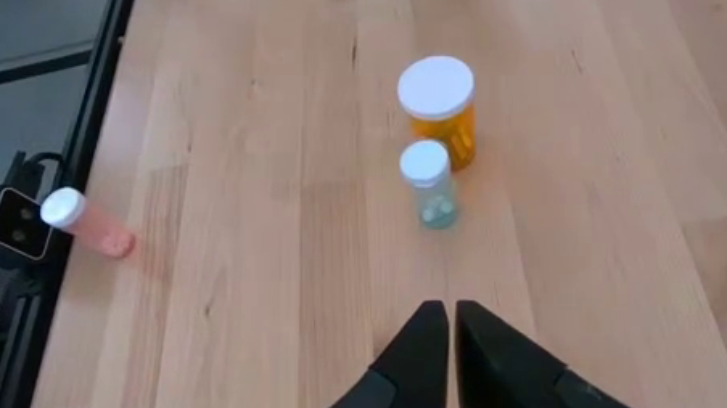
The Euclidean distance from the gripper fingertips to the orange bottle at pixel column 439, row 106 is 21 centimetres.
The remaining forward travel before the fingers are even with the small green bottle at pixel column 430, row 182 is 18 centimetres.
